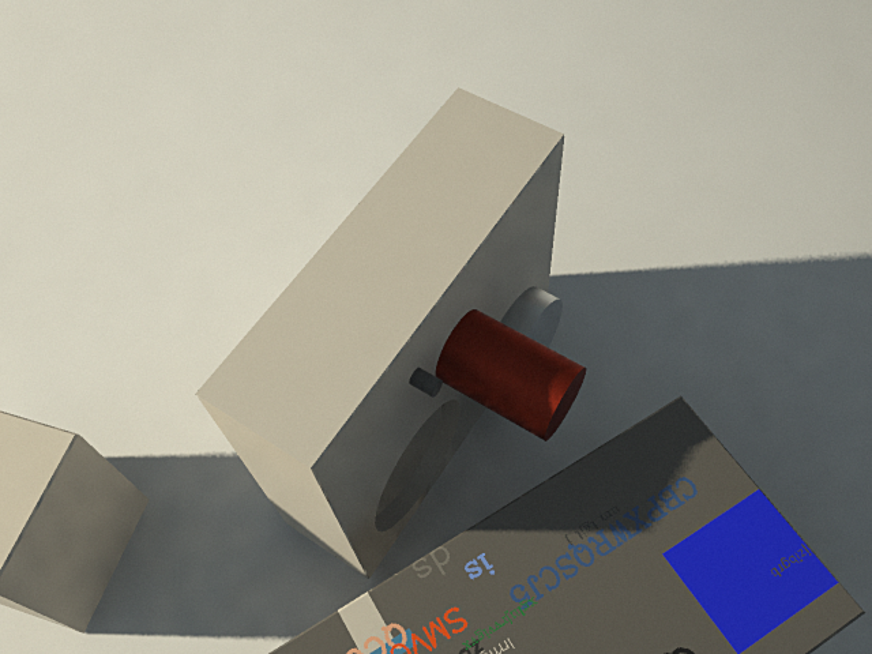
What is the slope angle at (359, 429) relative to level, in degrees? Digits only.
90
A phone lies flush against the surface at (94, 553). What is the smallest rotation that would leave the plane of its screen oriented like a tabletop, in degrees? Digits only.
90
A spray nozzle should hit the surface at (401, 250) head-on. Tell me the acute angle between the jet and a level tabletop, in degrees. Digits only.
90
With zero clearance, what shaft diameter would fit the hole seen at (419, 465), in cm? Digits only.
5
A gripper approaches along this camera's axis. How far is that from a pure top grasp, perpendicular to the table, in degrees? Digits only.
30
